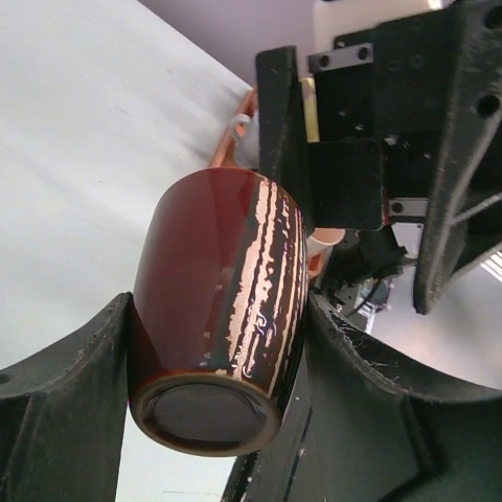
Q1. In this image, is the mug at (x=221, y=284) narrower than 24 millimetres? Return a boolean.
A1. false

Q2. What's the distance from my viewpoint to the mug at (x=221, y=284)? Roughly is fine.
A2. around 118 millimetres

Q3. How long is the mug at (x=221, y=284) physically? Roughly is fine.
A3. around 102 millimetres

